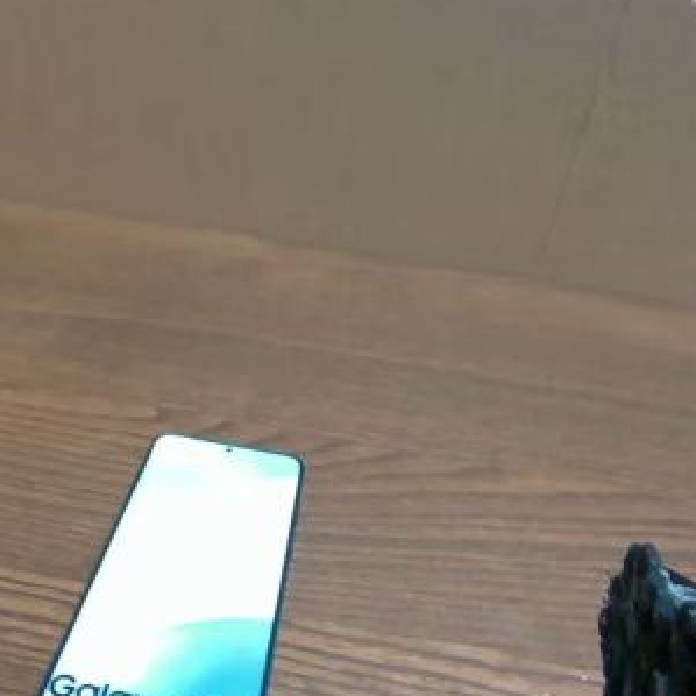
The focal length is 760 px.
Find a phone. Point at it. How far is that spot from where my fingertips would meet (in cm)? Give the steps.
Where the fingertips would meet: pixel (252, 597), depth ~ 9.5 cm
Phone: pixel (157, 678), depth ~ 26.0 cm
Forward = object depth - fingertip depth = 26.0 - 9.5 = 16.5 cm
Right of the fingertips ~ -3.5 cm
Down from the fingertips ~ 8.7 cm
Straight-line distance = sqrt(forward**2 + right**2 + down**2) = sqrt(16.5**2 + (-3.5)**2 + 8.7**2) = 19.0 cm
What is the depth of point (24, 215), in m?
0.613
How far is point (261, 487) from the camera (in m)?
0.350
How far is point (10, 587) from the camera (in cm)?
29.7
